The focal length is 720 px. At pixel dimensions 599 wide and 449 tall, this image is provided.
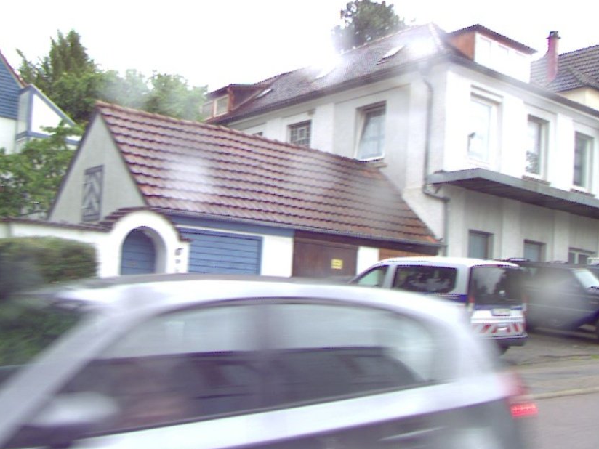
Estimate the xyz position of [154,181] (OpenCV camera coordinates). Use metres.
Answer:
(-2.95, -0.83, 14.32)

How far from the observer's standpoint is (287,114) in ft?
77.4

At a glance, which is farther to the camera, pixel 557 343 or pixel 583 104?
pixel 583 104

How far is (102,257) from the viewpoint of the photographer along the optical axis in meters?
12.3

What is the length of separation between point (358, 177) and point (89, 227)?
985 cm

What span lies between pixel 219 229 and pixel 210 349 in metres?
12.6

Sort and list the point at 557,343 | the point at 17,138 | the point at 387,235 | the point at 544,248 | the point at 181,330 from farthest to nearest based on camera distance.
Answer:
the point at 544,248
the point at 17,138
the point at 387,235
the point at 557,343
the point at 181,330

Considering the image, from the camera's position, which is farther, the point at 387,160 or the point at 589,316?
the point at 387,160

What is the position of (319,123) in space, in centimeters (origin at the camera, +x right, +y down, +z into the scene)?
(54, -297, 2241)

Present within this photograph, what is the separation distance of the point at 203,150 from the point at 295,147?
11.9 ft

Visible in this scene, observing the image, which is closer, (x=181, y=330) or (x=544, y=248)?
(x=181, y=330)

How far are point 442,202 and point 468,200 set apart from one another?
1.17 m

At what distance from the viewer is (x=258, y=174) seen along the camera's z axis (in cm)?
1725

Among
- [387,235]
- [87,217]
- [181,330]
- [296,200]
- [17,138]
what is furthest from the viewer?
[17,138]

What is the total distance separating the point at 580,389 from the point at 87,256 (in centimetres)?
778

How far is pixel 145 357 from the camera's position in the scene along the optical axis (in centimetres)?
264

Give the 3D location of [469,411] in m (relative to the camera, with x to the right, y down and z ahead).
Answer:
(0.70, 0.75, 3.06)

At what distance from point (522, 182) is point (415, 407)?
720 inches

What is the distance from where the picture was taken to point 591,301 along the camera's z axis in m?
17.2

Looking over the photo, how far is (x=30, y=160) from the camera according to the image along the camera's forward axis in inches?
768

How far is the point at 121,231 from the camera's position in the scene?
12.1 meters

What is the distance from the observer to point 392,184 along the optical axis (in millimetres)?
19765

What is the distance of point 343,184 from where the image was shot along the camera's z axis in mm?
19448
